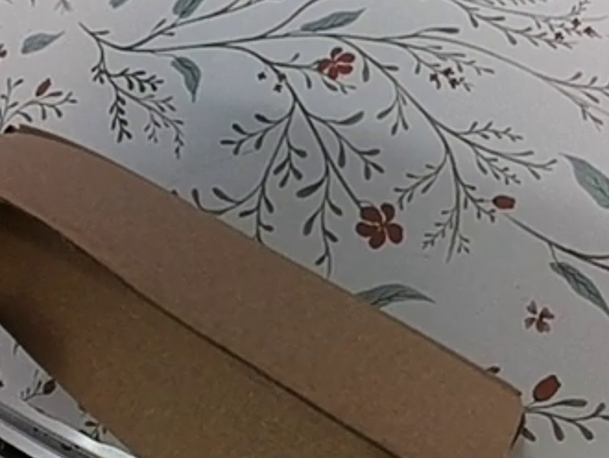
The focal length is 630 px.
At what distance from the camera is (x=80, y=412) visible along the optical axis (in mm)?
265

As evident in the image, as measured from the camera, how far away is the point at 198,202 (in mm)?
267

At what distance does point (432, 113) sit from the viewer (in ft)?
0.797

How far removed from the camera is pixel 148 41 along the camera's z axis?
0.978ft

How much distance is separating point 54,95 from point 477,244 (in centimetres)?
22.8

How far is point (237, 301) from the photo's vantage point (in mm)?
118

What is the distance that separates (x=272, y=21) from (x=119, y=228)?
0.176 metres

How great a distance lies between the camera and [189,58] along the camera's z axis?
28.8 centimetres

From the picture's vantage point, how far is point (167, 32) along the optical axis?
296mm

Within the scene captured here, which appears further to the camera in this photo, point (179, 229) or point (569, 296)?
point (569, 296)

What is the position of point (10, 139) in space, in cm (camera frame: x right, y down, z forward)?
(-8.6, -2.6, 16.9)

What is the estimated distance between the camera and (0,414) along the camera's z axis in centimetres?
29.8

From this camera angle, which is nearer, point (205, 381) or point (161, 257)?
point (161, 257)

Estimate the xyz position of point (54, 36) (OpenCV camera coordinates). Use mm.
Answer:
(-141, -107, 323)

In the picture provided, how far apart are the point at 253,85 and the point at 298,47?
26mm

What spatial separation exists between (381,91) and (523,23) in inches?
2.61

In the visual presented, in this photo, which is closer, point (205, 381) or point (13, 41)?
point (205, 381)
